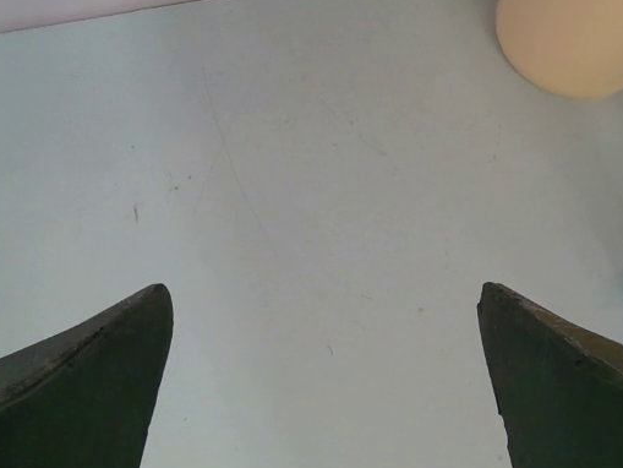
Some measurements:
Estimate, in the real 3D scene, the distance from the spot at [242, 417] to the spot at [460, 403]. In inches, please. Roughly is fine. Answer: Approximately 8 inches.
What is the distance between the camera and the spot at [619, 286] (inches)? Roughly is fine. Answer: It's roughly 23 inches from the lens.
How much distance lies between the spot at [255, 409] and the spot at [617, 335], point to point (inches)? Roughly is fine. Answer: Just about 16 inches.
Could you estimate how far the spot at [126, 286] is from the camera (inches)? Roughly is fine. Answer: Maybe 21 inches.
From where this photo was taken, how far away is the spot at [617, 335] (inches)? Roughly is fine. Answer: I'd say 22 inches.
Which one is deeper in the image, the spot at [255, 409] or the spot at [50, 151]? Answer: The spot at [50, 151], it's more distant.
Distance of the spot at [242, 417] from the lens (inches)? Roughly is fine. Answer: 20 inches.
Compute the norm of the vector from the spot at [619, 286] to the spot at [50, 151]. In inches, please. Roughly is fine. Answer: approx 26 inches
